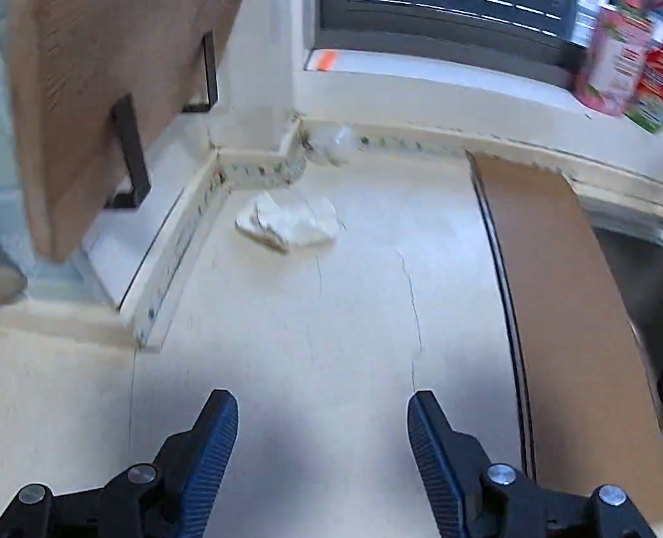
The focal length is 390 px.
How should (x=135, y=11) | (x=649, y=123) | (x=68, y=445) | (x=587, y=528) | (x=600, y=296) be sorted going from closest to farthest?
(x=587, y=528) < (x=135, y=11) < (x=68, y=445) < (x=600, y=296) < (x=649, y=123)

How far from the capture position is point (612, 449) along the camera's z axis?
10.39 inches

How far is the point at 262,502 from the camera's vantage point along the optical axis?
9.82 inches

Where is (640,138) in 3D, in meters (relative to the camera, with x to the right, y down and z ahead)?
(0.544, -0.243, 0.520)

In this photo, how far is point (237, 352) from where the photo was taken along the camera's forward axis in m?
0.336

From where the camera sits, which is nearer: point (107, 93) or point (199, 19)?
point (107, 93)

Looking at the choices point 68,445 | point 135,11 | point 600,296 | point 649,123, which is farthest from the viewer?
point 649,123

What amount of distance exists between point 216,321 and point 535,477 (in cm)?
31.0

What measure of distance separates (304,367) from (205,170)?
0.899 ft

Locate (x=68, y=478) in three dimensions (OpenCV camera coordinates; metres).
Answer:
(-0.218, 0.168, 0.241)

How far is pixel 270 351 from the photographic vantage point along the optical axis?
33.6 cm

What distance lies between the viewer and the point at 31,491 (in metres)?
0.060

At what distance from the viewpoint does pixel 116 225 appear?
0.308 meters

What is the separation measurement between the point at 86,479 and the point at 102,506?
0.265 m

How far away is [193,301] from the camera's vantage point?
1.222ft

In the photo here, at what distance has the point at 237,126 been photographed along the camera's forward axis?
0.467 metres

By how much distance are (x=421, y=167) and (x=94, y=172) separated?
435mm

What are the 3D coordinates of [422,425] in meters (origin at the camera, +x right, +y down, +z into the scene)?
(0.024, 0.042, 0.099)

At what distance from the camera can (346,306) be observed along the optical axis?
371 millimetres

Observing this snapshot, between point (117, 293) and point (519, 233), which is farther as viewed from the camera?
point (519, 233)

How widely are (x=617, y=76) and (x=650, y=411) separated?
555 millimetres

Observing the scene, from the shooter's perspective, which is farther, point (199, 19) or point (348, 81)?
point (348, 81)

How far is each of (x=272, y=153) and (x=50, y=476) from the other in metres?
0.434
